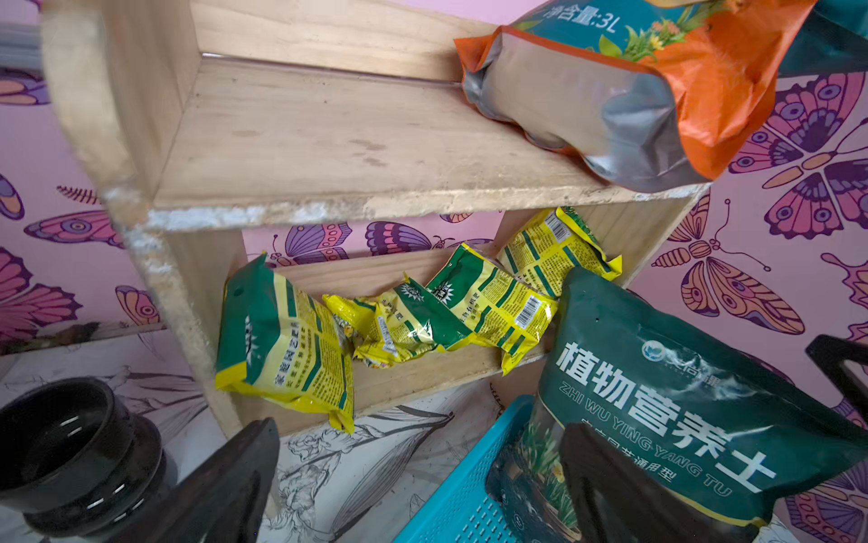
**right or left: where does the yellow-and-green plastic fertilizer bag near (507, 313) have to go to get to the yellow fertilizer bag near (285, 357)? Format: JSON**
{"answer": "left"}

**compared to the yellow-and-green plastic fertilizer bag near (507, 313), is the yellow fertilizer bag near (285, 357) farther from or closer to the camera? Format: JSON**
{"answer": "closer"}

